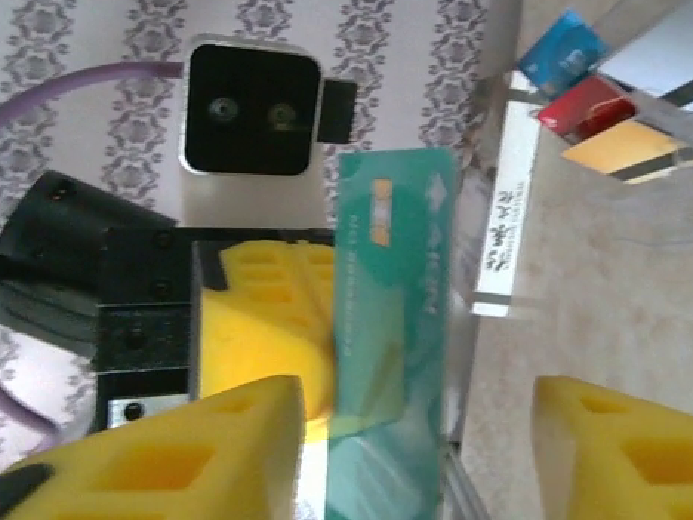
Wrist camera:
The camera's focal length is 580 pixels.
**Question:** how far in front of the tool tip is the teal card at (394,194), along the approach
Measure in millimeters.
**Answer:** 16 millimeters.

**Question:** Hand frame: the teal card at (394,194)'s up/down offset from the tool axis?
[1] down by 30 millimeters [2] up by 30 millimeters
**Answer:** [2] up by 30 millimeters

